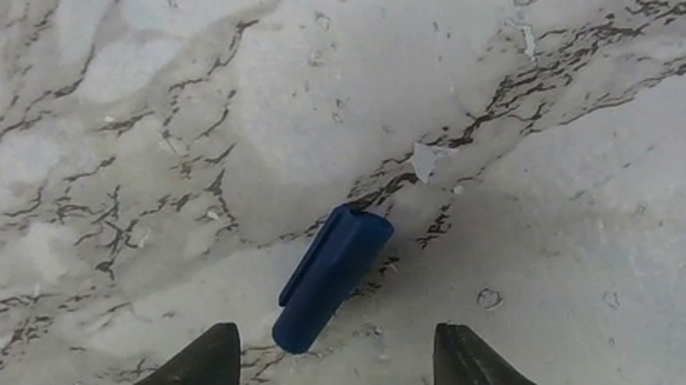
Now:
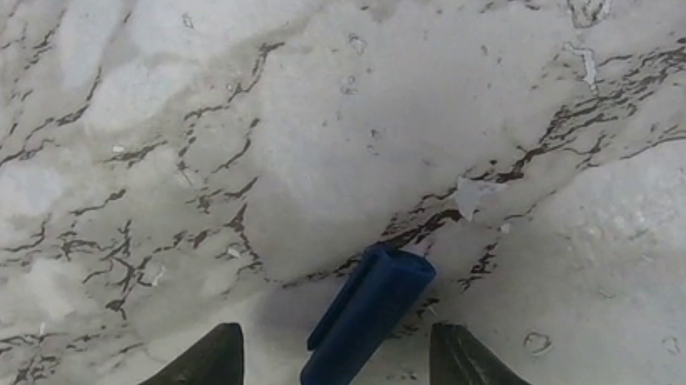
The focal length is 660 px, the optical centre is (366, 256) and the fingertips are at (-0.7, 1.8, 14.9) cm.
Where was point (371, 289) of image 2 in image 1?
[337, 248]
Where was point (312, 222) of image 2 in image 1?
[283, 186]
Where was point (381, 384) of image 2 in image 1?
[347, 340]
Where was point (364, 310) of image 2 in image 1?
[331, 269]
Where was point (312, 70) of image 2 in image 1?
[283, 45]
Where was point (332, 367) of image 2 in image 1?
[302, 323]
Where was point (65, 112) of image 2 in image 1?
[62, 85]
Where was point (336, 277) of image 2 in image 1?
[305, 237]
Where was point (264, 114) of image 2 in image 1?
[240, 86]
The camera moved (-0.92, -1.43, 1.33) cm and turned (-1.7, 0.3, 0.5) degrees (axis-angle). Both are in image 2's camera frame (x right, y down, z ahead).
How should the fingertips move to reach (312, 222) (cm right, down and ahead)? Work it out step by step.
Same point in image 1: (283, 186)
Lens distortion: small
With the camera's turn undone = (283, 186) rotated by (1.7, -0.3, -0.5) degrees = (278, 167)
Parallax in y = 167 - 222 = -55 px
Pixels from centre = 167 - 256 = -89 px
Depth = (focal length * move down - pixels from centre * move ahead) / parallax = (660 * (-1.43) - (-89) * 1.33) / (-55) = (-943.8 - (-118.37)) / (-55) = -825.43 / (-55) = 15.0 cm
Right of the camera = (x - centre x) * depth / focal length = (312 - 366) * 15.0 / 660 = -1.2 cm
Down from the camera = (y - centre y) * depth / focal length = (222 - 256) * 15.0 / 660 = -0.8 cm
Offset = (right, down, depth) - fingertips = (-1.2, -0.8, 15.0) - (-0.7, 1.8, 14.9) = (-0.5, -2.6, 0.1) cm
Between the fingers? no
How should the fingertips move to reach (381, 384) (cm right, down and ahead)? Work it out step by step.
Same point in image 1: (347, 340)
Lens distortion: small
With the camera's turn undone = (347, 340) rotated by (1.7, -0.3, -0.5) degrees = (344, 320)
Parallax in y = 320 - 384 = -64 px
Pixels from centre = 320 - 256 = 64 px
Depth = (focal length * move down - pixels from centre * move ahead) / parallax = (660 * (-1.43) - 64 * 1.33) / (-64) = (-943.8 - 85.12) / (-64) = -1028.92 / (-64) = 16.1 cm
Right of the camera = (x - centre x) * depth / focal length = (381 - 366) * 16.1 / 660 = 0.4 cm
Down from the camera = (y - centre y) * depth / focal length = (384 - 256) * 16.1 / 660 = 3.1 cm
Offset = (right, down, depth) - fingertips = (0.4, 3.1, 16.1) - (-0.7, 1.8, 14.9) = (1.1, 1.3, 1.2) cm
Between the fingers? maybe
